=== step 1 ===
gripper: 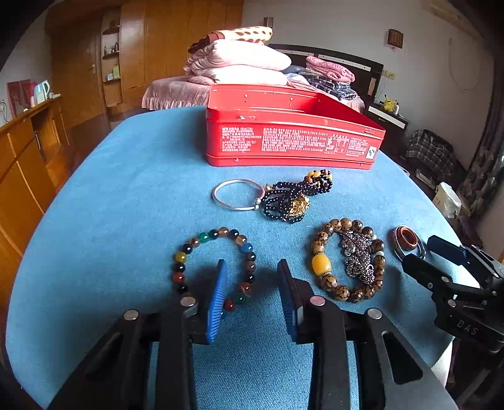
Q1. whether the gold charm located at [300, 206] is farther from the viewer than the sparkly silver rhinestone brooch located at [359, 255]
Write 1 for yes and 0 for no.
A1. 1

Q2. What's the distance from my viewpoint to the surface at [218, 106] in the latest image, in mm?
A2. 355 mm

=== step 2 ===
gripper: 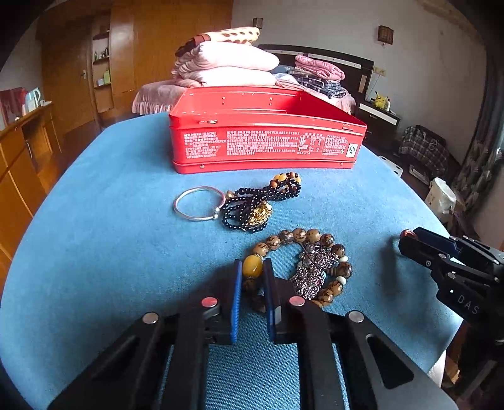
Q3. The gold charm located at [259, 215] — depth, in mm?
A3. 154 mm

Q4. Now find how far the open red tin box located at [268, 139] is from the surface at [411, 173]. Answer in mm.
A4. 2071 mm

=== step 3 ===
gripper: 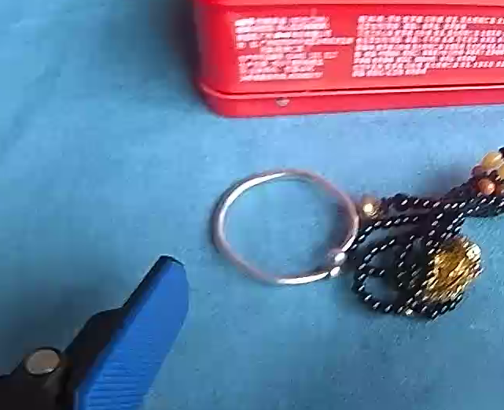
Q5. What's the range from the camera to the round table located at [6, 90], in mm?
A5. 218 mm

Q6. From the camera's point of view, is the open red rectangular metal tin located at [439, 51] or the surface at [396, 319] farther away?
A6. the open red rectangular metal tin located at [439, 51]

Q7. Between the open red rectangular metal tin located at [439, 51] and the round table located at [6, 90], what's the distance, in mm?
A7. 204 mm

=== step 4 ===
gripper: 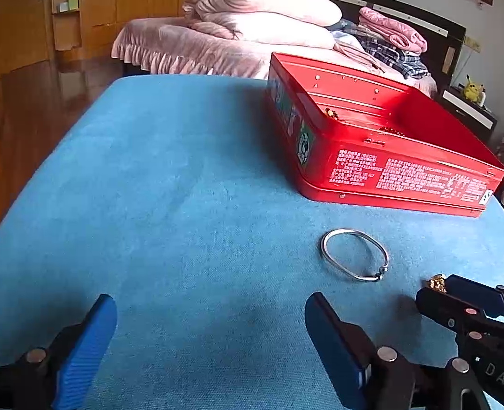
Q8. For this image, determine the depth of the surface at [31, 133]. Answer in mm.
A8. 1234 mm

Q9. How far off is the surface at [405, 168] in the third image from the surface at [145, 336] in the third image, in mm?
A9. 119 mm

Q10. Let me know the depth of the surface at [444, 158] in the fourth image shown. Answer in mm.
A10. 202 mm

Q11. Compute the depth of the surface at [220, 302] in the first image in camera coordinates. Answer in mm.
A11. 89 mm

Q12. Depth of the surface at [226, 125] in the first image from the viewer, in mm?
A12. 181 mm

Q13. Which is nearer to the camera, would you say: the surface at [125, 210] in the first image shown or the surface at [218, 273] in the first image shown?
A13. the surface at [218, 273] in the first image shown

